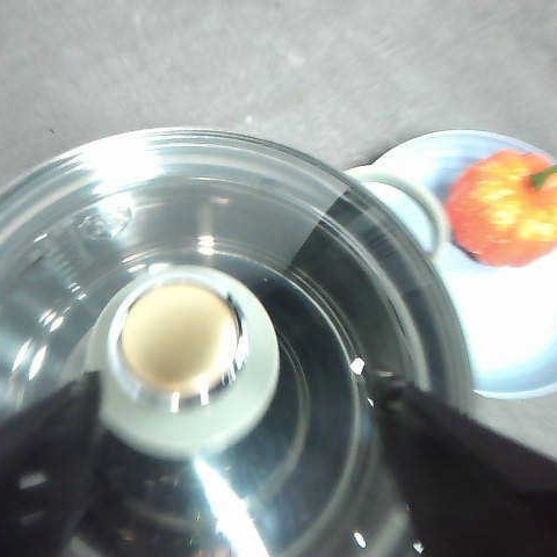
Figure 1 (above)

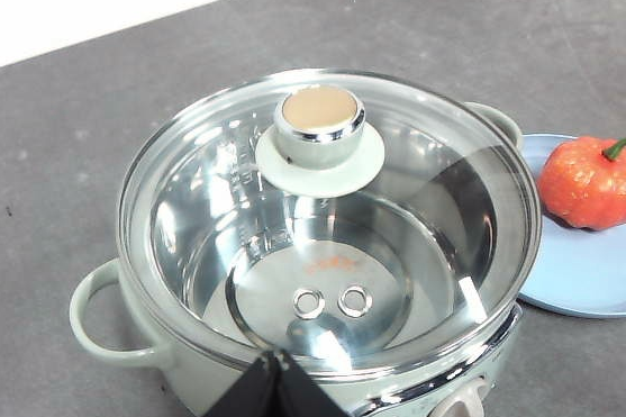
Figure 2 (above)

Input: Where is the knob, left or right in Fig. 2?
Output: Right
